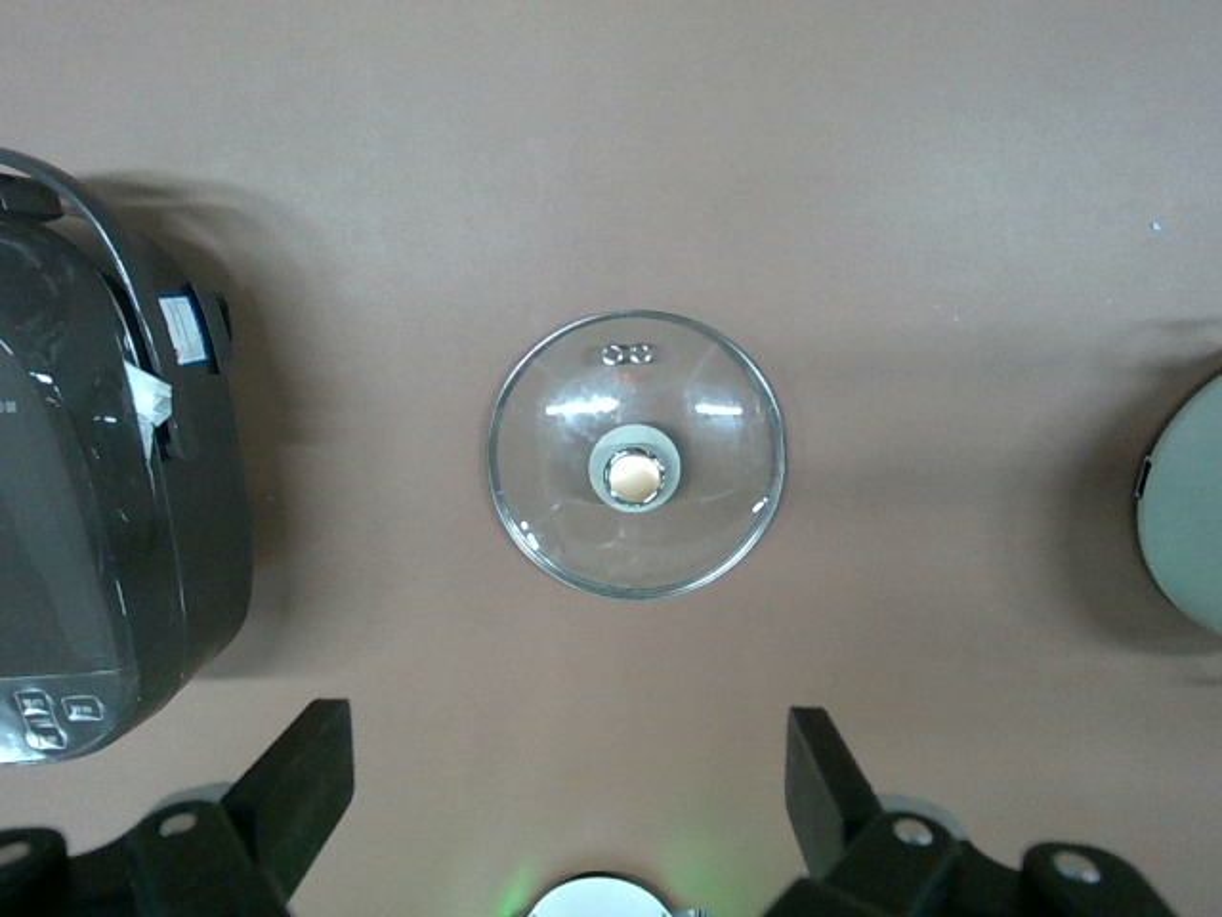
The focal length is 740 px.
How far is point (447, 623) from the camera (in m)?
0.642
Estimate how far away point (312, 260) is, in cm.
56.9
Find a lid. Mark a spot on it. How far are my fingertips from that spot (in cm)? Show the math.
Where the fingertips would meet: at (570, 746), depth: about 16.4 cm
Lid: at (638, 434), depth: about 56.7 cm
Ahead = object depth - fingertip depth = 56.7 - 16.4 = 40.3 cm
Right of the fingertips: about 2.7 cm
Down from the fingertips: about -8.7 cm
Straight-line distance = sqrt(ahead^2 + right^2 + down^2) = sqrt(40.3^2 + 2.7^2 + (-8.7)^2) = 41.3 cm
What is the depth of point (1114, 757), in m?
0.663
